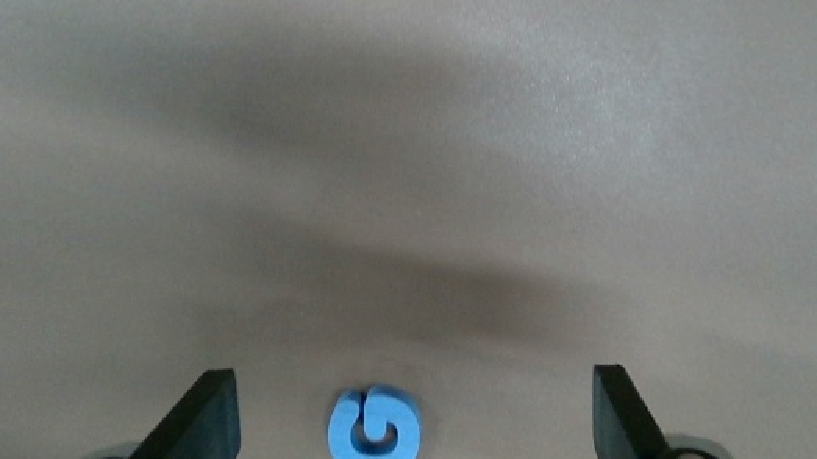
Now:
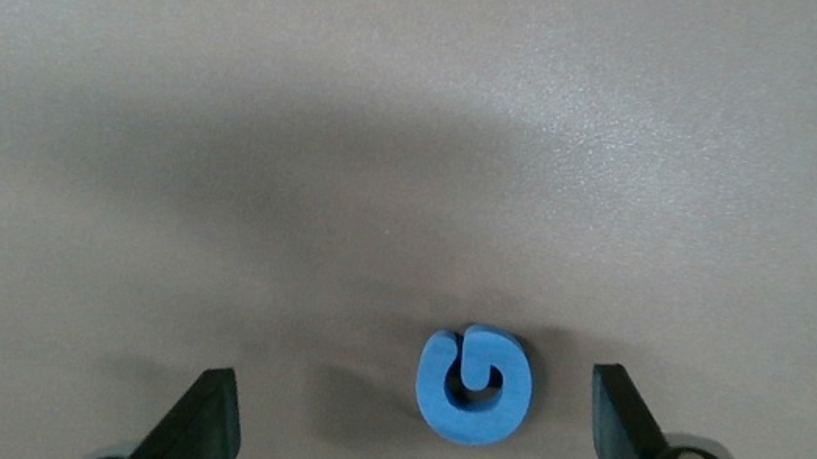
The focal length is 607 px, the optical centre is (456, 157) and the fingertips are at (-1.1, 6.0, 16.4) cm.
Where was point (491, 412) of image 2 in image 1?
[388, 457]
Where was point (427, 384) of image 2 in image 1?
[336, 435]
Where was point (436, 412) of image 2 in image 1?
[343, 456]
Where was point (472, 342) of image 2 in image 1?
[372, 404]
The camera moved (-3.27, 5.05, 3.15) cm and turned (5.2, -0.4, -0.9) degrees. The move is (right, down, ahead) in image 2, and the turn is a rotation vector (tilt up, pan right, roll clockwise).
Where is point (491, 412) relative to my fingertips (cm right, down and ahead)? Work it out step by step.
Match in image 1: (388, 457)
Lens distortion: small
With the camera's turn undone = (388, 457) rotated by (-5.2, 0.4, 0.9) degrees = (384, 528)
Disparity in y = 528 - 412 = 116 px
Pixels from centre = 528 - 157 = 371 px
Depth = (focal length * move down - pixels from centre * move ahead) / disparity = (607 * 5.05 - 371 * 3.15) / 116 = (3065.35 - 1168.65) / 116 = 1896.7 / 116 = 16.4 cm
Right of the camera = (x - centre x) * depth / focal length = (491 - 456) * 16.4 / 607 = 0.9 cm
Down from the camera = (y - centre y) * depth / focal length = (412 - 157) * 16.4 / 607 = 6.9 cm
Offset = (right, down, depth) - fingertips = (0.9, 6.9, 16.4) - (-1.1, 6.0, 16.4) = (2.0, 0.9, 0.0) cm
Between the fingers? maybe
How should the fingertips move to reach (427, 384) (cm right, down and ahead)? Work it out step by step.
Match in image 1: (336, 435)
Lens distortion: small
With the camera's turn undone = (336, 435) rotated by (-5.2, 0.4, 0.9) degrees = (330, 502)
Disparity in y = 502 - 384 = 118 px
Pixels from centre = 502 - 157 = 345 px
Depth = (focal length * move down - pixels from centre * move ahead) / disparity = (607 * 5.05 - 345 * 3.15) / 118 = (3065.35 - 1086.75) / 118 = 1978.6 / 118 = 16.8 cm
Right of the camera = (x - centre x) * depth / focal length = (427 - 456) * 16.8 / 607 = -0.8 cm
Down from the camera = (y - centre y) * depth / focal length = (384 - 157) * 16.8 / 607 = 6.3 cm
Offset = (right, down, depth) - fingertips = (-0.8, 6.3, 16.8) - (-1.1, 6.0, 16.4) = (0.3, 0.3, 0.4) cm
Between the fingers? yes
